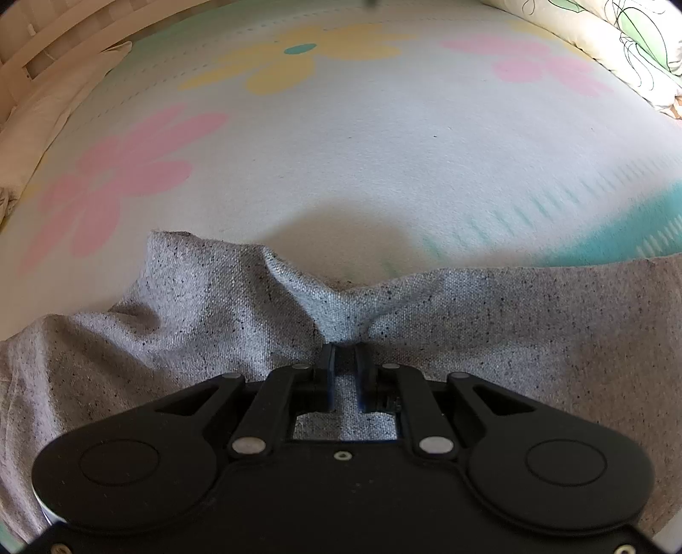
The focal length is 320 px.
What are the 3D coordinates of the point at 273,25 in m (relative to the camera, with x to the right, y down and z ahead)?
(-0.133, -0.466, 0.437)

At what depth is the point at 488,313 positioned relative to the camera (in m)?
0.14

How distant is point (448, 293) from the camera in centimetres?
14.5

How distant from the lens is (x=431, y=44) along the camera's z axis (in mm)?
342

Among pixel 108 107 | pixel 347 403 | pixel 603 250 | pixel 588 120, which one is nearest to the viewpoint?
pixel 347 403

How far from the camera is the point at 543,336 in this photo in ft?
0.46

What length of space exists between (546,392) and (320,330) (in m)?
0.12

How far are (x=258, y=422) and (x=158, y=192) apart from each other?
251 millimetres

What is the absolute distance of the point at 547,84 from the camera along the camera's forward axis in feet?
0.95

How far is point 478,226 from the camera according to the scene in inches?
7.67

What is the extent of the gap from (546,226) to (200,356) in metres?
0.24

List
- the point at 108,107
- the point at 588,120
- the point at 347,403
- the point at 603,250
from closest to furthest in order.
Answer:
the point at 347,403
the point at 603,250
the point at 588,120
the point at 108,107

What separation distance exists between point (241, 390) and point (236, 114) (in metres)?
0.29

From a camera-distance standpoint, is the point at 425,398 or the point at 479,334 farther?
the point at 479,334

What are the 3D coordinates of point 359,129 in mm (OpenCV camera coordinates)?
(11, -124, 245)

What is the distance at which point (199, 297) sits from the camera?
0.487ft

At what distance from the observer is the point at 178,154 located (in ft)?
0.86

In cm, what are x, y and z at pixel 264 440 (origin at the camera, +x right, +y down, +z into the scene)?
(-1.8, 3.5, 6.1)

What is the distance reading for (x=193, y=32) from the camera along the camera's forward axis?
51.0 cm

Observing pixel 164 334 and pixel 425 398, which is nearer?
pixel 425 398

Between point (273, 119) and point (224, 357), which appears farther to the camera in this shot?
point (273, 119)

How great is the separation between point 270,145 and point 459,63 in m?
0.26

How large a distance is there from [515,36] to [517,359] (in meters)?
0.56
